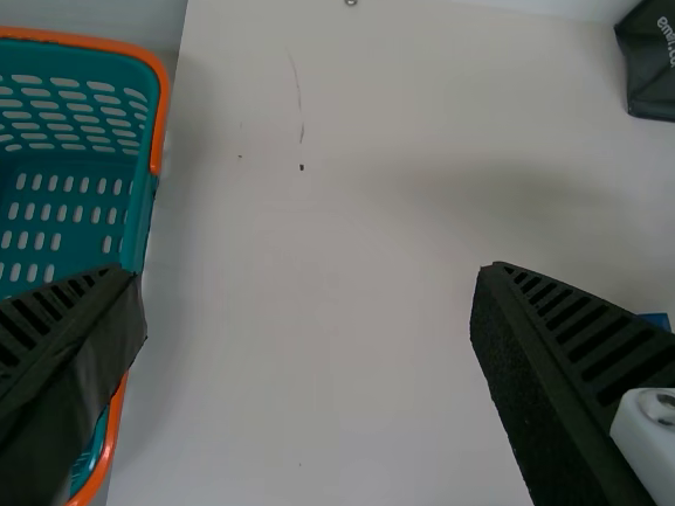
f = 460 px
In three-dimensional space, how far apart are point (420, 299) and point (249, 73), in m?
roughly 0.278 m
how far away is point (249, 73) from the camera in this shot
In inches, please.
roughly 17.7 in
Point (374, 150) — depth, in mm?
roughly 444 mm
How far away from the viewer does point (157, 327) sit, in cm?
roughly 37.6 cm
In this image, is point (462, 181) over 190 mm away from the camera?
yes
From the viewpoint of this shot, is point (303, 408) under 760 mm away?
yes
